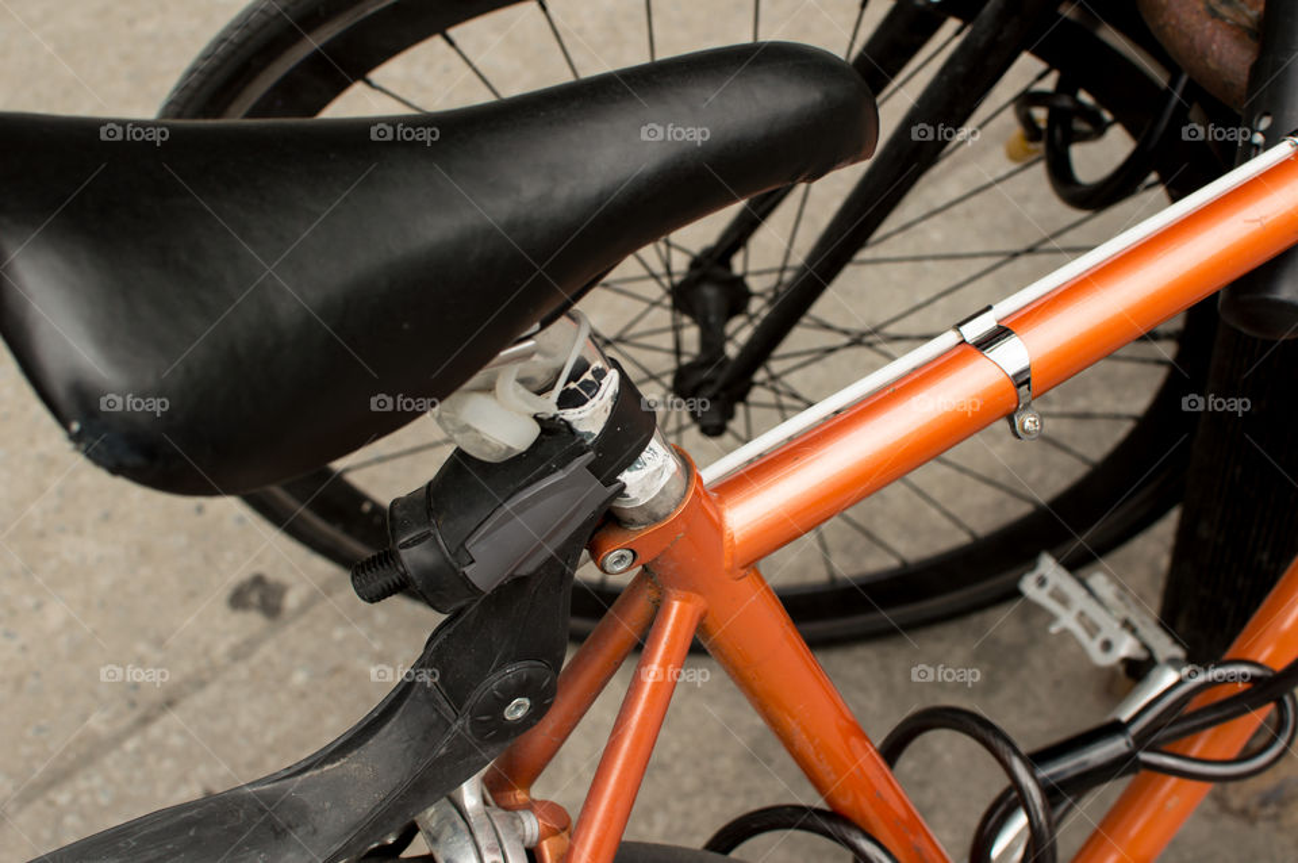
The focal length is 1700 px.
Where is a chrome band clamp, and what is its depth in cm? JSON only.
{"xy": [1007, 364], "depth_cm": 59.3}
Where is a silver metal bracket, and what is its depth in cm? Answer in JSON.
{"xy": [1098, 614], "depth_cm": 79.5}
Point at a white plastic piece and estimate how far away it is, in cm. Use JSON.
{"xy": [486, 426], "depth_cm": 53.3}
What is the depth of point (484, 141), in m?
0.49
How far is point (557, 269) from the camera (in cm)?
50.1
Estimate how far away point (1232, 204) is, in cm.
60.2
